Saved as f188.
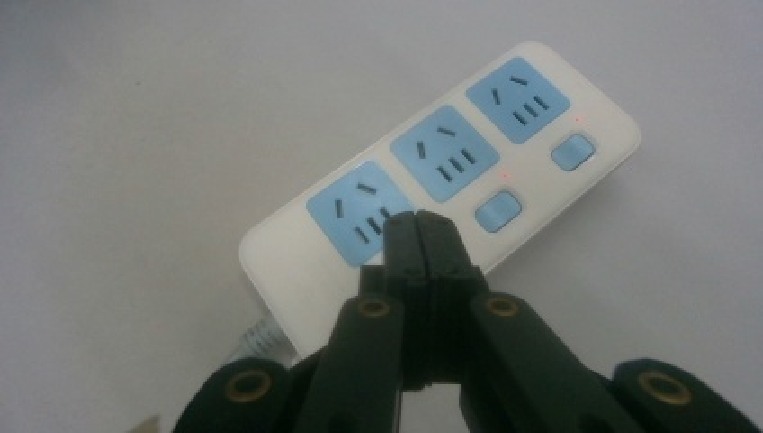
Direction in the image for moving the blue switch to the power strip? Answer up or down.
Up.
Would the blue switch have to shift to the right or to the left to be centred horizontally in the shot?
Left.
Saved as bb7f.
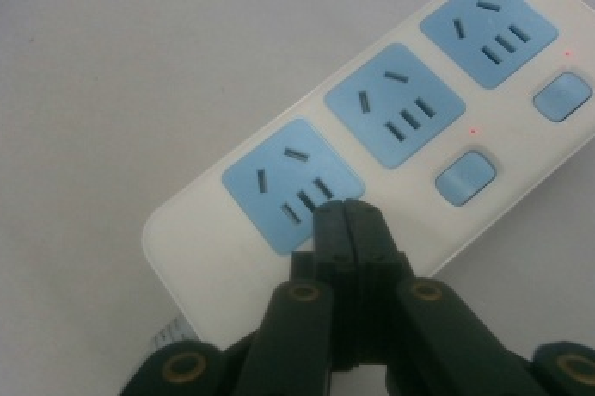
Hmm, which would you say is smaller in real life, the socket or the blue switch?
The blue switch.
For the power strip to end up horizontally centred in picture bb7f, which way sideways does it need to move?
Left.
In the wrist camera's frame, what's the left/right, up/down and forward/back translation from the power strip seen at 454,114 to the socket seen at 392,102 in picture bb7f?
Left by 1.9 centimeters / up by 0.4 centimeters / forward by 0.3 centimeters.
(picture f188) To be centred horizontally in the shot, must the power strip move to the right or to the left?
Left.
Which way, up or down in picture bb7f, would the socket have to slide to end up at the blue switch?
Down.
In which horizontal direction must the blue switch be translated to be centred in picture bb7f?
Left.
